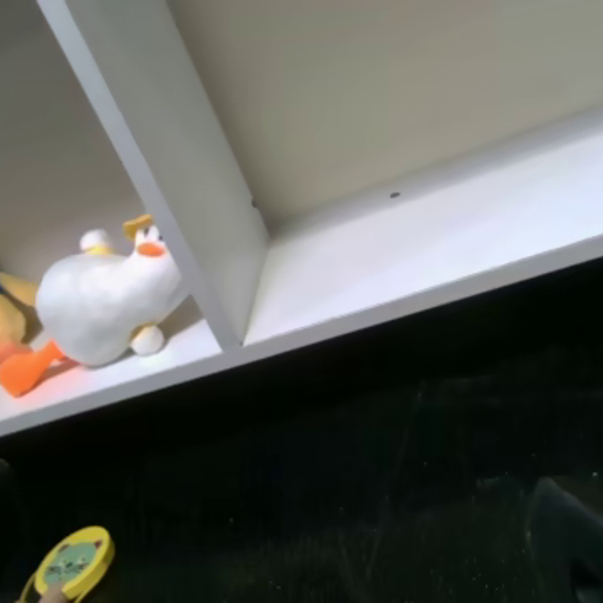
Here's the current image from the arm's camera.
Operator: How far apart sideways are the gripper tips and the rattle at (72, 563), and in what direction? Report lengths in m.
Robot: 0.132 left
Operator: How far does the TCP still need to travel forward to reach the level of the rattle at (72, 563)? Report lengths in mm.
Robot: 147
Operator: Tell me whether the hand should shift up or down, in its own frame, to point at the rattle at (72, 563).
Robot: down
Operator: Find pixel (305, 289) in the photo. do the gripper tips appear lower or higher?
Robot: lower
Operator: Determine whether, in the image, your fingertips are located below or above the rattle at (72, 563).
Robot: above
